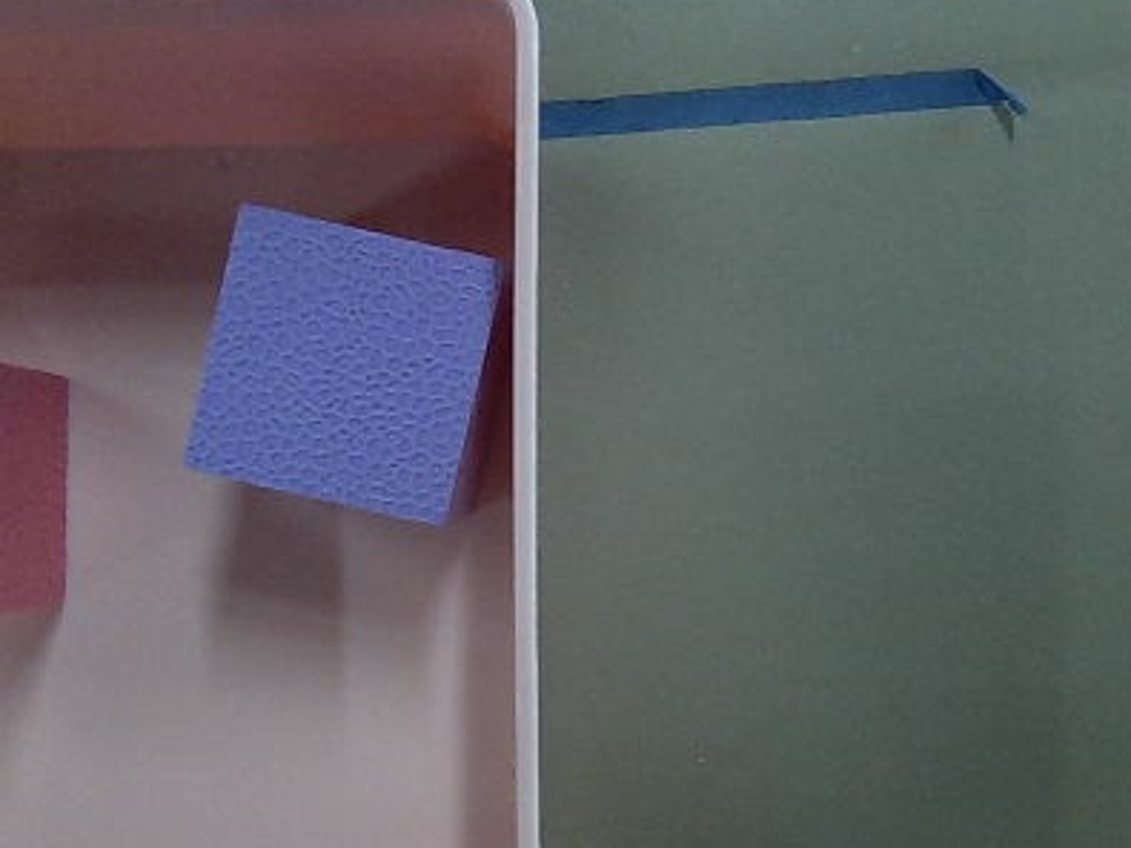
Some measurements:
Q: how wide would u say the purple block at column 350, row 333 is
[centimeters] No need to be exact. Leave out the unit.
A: 6
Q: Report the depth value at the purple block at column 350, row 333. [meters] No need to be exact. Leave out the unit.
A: 0.30
